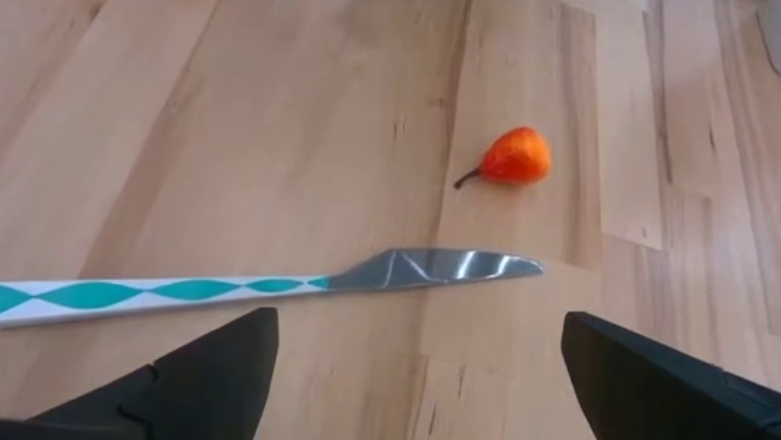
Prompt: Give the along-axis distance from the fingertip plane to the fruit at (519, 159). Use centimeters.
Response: 13.8 cm more.

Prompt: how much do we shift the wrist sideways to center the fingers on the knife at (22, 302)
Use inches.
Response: Best guess: 5.4 in to the left.

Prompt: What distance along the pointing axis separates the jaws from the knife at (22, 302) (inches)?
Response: It's 1.9 in.

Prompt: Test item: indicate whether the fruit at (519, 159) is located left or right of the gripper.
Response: I'm going with right.

